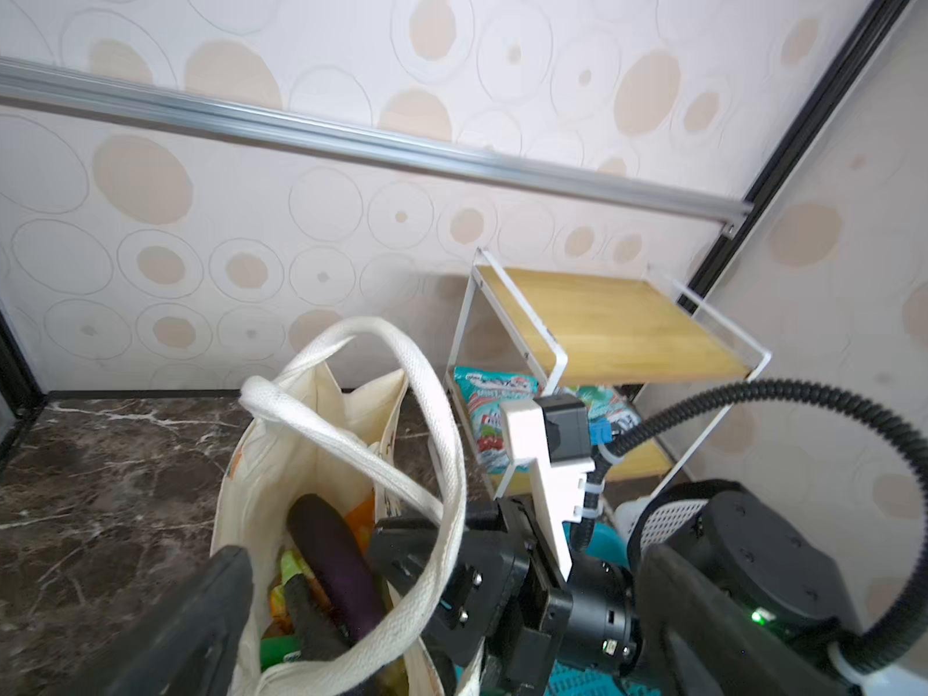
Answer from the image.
Which direction of camera yaw, left or right, would take the bag located at (274, 464) farther from the middle of the image? right
Swinging the camera right or left: which one points it more at the bag located at (274, 464)? left
